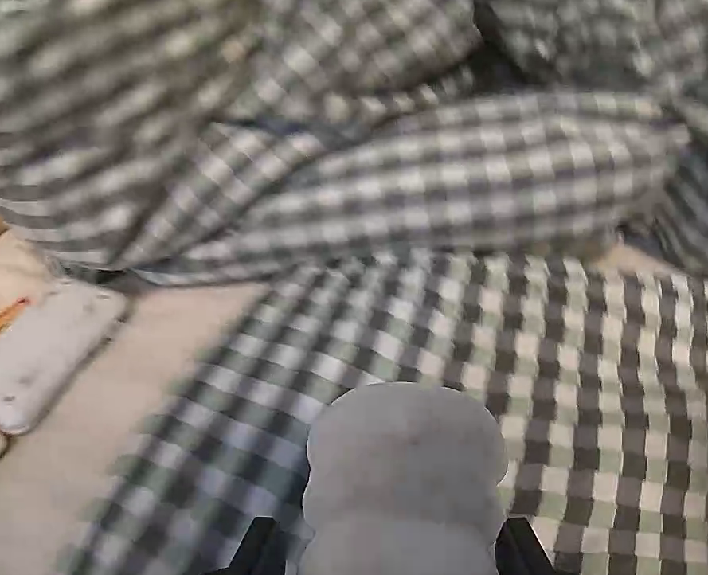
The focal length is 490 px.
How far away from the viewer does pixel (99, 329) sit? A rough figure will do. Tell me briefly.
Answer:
In camera coordinates, pixel (99, 329) has a depth of 25 cm.
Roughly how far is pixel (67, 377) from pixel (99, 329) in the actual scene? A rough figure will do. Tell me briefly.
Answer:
The distance separating pixel (67, 377) and pixel (99, 329) is roughly 3 cm.
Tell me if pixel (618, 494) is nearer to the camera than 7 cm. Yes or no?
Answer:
no
